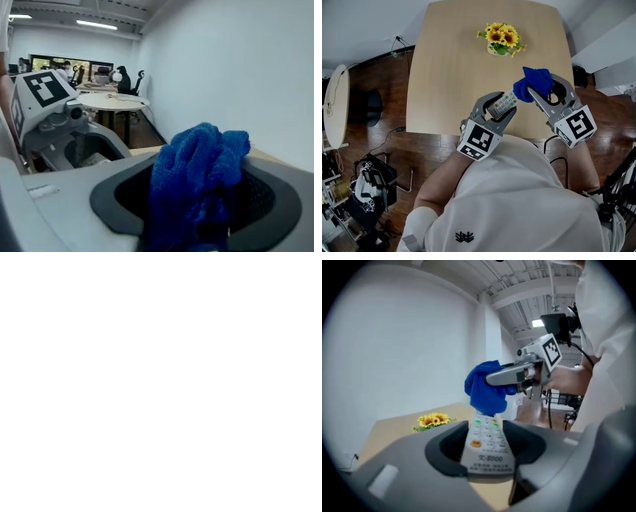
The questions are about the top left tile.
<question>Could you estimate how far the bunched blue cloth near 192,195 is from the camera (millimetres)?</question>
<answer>85 millimetres</answer>
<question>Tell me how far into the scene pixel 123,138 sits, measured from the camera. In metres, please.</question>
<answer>2.215 metres</answer>
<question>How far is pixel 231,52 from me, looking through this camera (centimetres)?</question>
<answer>78.7 centimetres</answer>
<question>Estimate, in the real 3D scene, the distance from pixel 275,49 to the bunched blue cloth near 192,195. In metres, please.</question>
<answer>0.889 metres</answer>
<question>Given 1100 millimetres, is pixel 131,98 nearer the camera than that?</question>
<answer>No</answer>
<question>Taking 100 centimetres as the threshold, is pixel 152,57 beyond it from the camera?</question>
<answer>Yes</answer>
